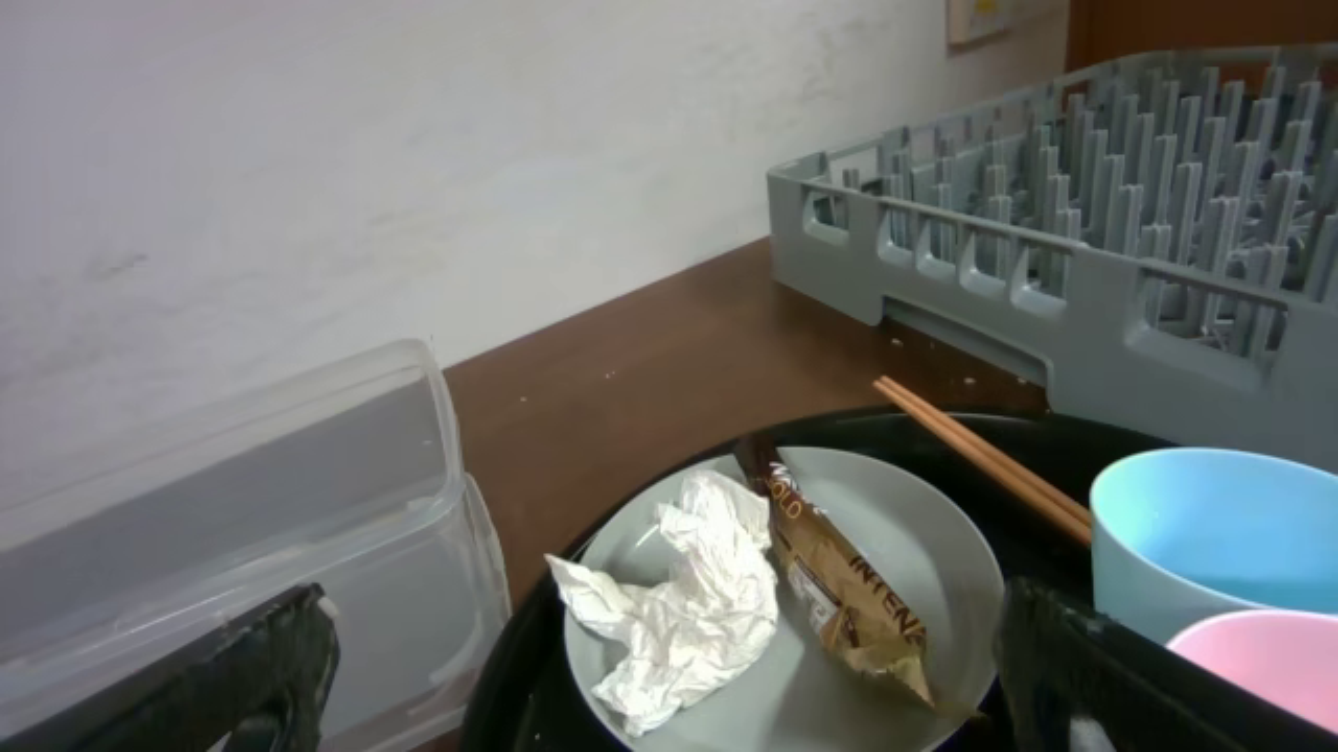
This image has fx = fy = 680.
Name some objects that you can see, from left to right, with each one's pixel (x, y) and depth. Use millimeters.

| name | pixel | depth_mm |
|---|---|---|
| clear plastic container | [348, 477] | 420 |
| black round tray | [525, 696] | 289 |
| crumpled white tissue | [686, 636] | 275 |
| brown coffee stick packet | [858, 619] | 264 |
| gray plate | [918, 542] | 317 |
| wooden chopstick | [1073, 519] | 302 |
| gray dish rack | [1148, 241] | 512 |
| blue plastic cup | [1182, 537] | 232 |
| pink plastic cup | [1288, 661] | 171 |

